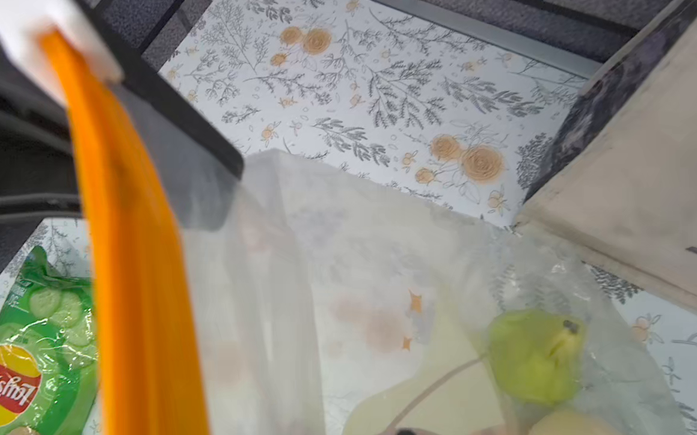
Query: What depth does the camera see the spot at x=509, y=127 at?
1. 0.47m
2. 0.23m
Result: 1
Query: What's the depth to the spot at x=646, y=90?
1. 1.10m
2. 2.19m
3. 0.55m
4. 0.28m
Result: 4
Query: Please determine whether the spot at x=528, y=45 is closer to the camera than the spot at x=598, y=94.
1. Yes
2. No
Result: 2
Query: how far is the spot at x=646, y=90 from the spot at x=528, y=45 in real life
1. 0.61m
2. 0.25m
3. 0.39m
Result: 2
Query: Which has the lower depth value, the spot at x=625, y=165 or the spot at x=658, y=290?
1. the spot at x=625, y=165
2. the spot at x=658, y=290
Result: 1
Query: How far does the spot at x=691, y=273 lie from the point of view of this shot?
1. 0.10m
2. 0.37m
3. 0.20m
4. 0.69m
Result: 2
